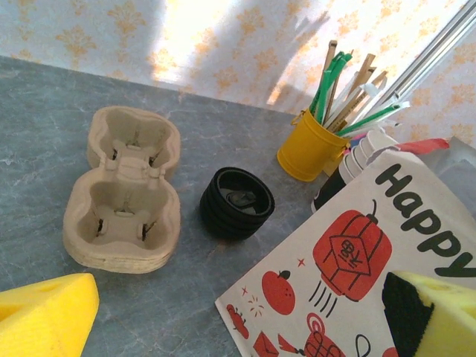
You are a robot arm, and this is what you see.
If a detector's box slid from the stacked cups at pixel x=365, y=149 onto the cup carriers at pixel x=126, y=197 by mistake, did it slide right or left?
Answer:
left
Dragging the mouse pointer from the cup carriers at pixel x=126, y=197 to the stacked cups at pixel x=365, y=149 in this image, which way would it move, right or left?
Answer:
right
